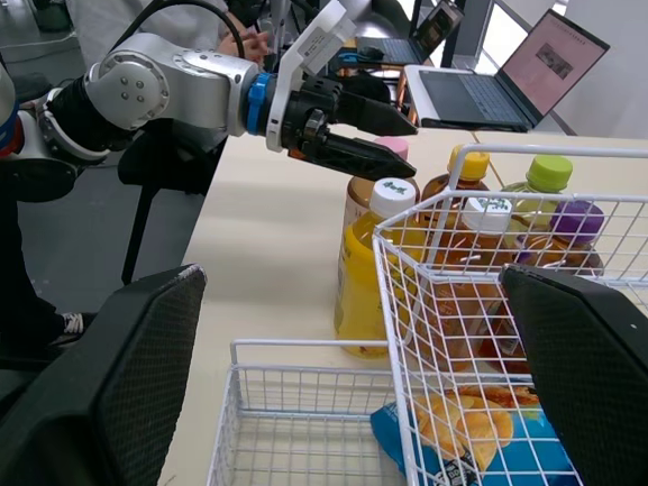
Question: i need the depth for the spot at (26, 136)
(Unit: centimeters) A rough figure will do.
Answer: 36

Question: How far does the camera sit from the spot at (522, 262)? (Unit: centimeters) A rough figure will do.
Answer: 28

Question: camera to the spot at (80, 20) distance pls
(Unit: centimeters) A rough figure will do.
Answer: 85

